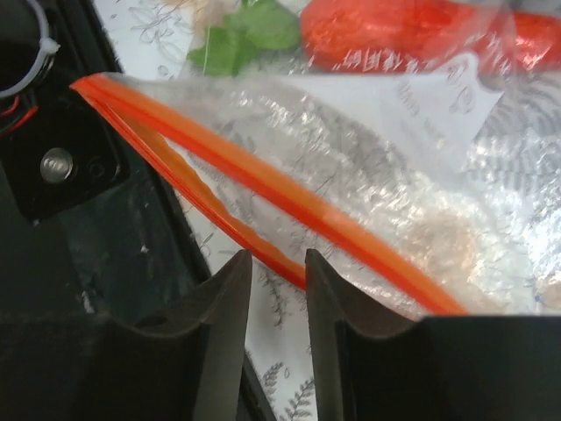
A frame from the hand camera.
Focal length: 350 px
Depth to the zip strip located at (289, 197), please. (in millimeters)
163 mm.
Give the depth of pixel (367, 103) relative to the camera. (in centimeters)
Maybe 18.1 cm.
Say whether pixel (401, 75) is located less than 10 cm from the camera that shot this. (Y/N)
N
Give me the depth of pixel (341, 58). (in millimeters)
Depth: 184 mm.
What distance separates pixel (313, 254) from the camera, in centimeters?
It's roughly 13.7 cm from the lens.
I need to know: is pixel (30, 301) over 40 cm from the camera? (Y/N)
N
